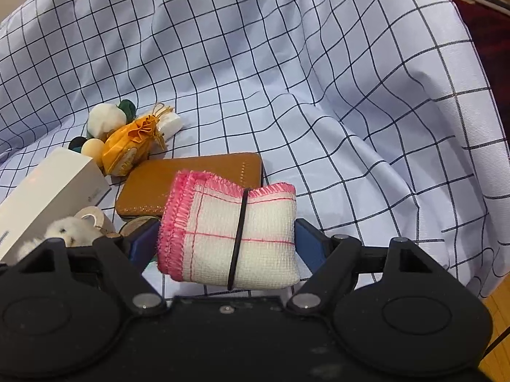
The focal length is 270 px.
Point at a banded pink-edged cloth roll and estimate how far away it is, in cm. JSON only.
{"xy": [229, 230], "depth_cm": 12.9}
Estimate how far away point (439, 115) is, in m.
0.17
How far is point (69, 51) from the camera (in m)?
0.39
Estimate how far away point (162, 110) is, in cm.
37.5
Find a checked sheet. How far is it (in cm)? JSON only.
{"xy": [294, 63], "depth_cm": 38.1}
